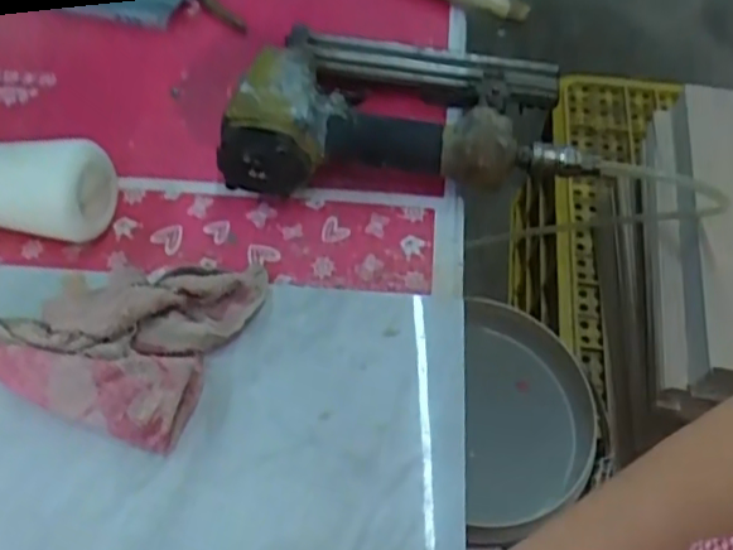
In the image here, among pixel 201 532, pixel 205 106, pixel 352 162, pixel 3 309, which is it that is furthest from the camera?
pixel 205 106

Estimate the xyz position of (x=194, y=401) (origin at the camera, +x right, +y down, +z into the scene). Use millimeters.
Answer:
(-98, 73, 413)

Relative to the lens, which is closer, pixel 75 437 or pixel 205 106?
pixel 75 437

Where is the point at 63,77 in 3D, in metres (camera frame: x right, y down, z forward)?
(-0.243, -0.158, 0.579)

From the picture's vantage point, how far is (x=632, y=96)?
44.93 inches

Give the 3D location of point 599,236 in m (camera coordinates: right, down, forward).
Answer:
(0.273, -0.045, 0.844)

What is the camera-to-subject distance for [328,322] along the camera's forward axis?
1.465ft

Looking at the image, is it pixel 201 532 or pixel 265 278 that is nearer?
pixel 201 532

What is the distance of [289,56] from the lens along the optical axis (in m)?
0.524

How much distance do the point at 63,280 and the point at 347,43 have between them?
0.264 metres

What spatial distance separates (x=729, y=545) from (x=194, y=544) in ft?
0.852

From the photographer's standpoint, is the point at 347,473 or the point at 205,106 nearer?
the point at 347,473

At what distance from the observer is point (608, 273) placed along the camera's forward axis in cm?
86.8

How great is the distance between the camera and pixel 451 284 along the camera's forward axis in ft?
1.547

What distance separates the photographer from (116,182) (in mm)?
504

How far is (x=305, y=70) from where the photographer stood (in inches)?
20.33

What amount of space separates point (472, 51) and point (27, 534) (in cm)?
43.5

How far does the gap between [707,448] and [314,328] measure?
0.741 ft

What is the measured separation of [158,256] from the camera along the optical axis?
49.0cm

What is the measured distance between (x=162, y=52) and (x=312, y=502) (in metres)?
0.396

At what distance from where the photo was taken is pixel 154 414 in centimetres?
39.1

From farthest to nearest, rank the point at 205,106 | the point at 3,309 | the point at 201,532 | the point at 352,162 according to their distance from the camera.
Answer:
the point at 205,106
the point at 352,162
the point at 3,309
the point at 201,532

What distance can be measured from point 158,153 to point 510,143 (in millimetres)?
262
